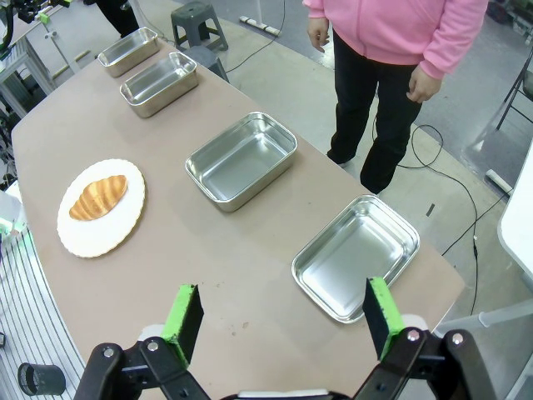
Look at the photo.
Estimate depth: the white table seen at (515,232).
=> 18 inches
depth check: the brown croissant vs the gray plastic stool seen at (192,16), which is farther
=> the gray plastic stool
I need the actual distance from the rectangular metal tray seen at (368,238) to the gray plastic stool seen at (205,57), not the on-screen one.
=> 56 inches
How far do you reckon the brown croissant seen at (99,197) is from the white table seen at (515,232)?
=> 33 inches
